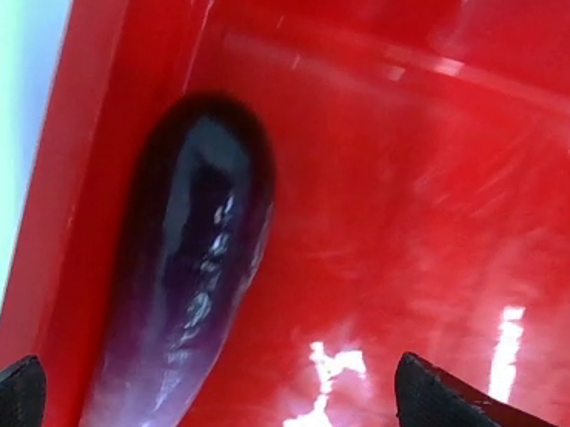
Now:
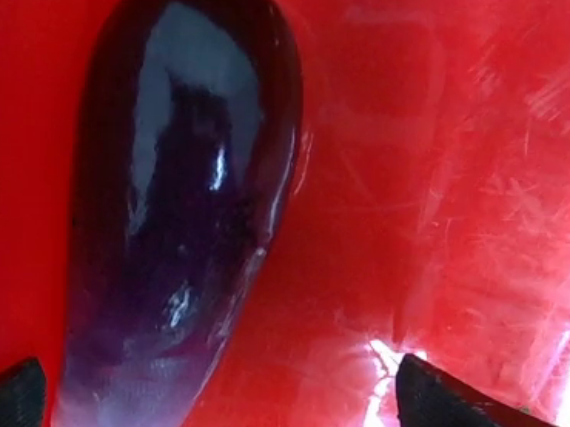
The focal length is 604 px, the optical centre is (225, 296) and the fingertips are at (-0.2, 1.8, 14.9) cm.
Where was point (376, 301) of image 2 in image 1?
[321, 321]
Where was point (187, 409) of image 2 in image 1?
[190, 400]
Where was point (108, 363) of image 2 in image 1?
[140, 357]
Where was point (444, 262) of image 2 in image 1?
[365, 292]
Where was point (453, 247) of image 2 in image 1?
[371, 281]
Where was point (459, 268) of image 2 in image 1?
[376, 296]
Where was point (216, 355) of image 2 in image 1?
[217, 354]
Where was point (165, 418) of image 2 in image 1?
[178, 403]
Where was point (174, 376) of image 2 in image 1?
[188, 366]
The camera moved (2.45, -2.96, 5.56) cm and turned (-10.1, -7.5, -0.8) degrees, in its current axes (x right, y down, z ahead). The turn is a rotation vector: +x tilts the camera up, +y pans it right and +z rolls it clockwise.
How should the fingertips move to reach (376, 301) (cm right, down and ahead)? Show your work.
In image 1: (321, 321)
Lens distortion: small
Corrected for the turn = (321, 321) rotated by (10.1, 7.5, 0.8) degrees = (406, 215)
Disparity in y = 215 - 301 = -86 px
Pixels from centre = 215 - 296 = -81 px
Depth = (focal length · move down - pixels from centre · move ahead) / disparity = (604 · (-2.96) - (-81) · 5.56) / (-86) = (-1787.84 - (-450.36)) / (-86) = -1337.48 / (-86) = 15.6 cm
Right of the camera = (x - centre x) · depth / focal length = (376 - 225) · 15.6 / 604 = 3.9 cm
Down from the camera = (y - centre y) · depth / focal length = (301 - 296) · 15.6 / 604 = 0.1 cm
Offset = (right, down, depth) - fingertips = (3.9, 0.1, 15.6) - (-0.2, 1.8, 14.9) = (4.1, -1.7, 0.7) cm
Would closing now pinch that exact spot? no
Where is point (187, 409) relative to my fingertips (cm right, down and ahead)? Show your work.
In image 1: (190, 400)
Lens distortion: small
Corrected for the turn = (190, 400) rotated by (10.1, 7.5, 0.8) degrees = (269, 292)
Disparity in y = 292 - 409 = -117 px
Pixels from centre = 292 - 296 = -4 px
Depth = (focal length · move down - pixels from centre · move ahead) / disparity = (604 · (-2.96) - (-4) · 5.56) / (-117) = (-1787.84 - (-22.24)) / (-117) = -1765.6 / (-117) = 15.1 cm
Right of the camera = (x - centre x) · depth / focal length = (187 - 225) · 15.1 / 604 = -0.9 cm
Down from the camera = (y - centre y) · depth / focal length = (409 - 296) · 15.1 / 604 = 2.8 cm
Offset = (right, down, depth) - fingertips = (-0.9, 2.8, 15.1) - (-0.2, 1.8, 14.9) = (-0.7, 1.0, 0.2) cm
Would closing now pinch that exact spot? yes
